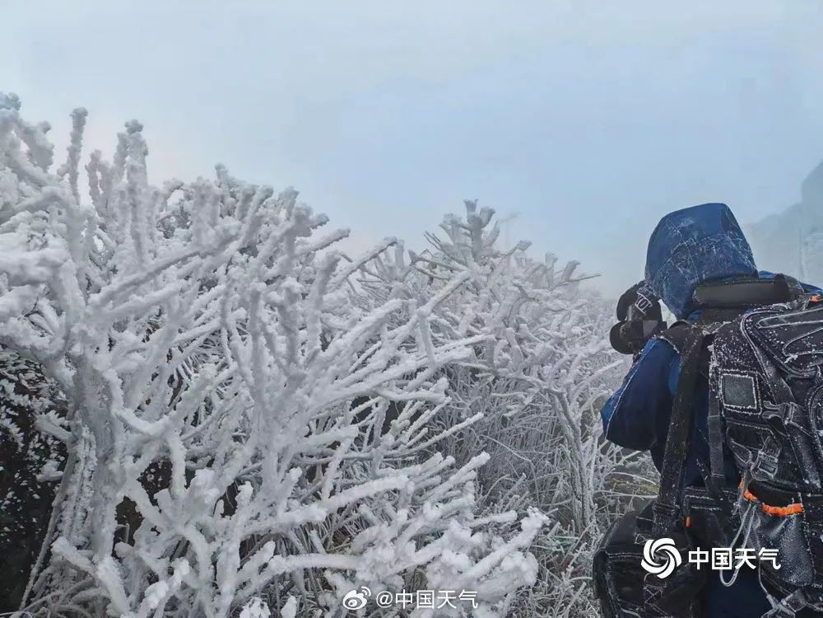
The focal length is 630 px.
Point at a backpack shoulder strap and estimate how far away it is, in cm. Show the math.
Pixel: (679, 430)
Edges: (661, 534), (695, 326)
Span in the image = sqrt((695 - 661)^2 + (534 - 326)^2) = 211 px
Physical span: about 45.4 cm
Depth = focal length * physical span / span in the image = 630 * 45.4 / 211 = 135.6 cm
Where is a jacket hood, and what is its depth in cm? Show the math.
Pixel: (695, 254)
Edges: (651, 289), (736, 220)
Span in the image = sqrt((736 - 651)^2 + (289 - 220)^2) = 109 px
Physical span: about 26.7 cm
Depth = focal length * physical span / span in the image = 630 * 26.7 / 109 = 154.3 cm
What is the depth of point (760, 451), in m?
1.233
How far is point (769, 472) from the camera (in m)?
1.209
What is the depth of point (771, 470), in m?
1.210
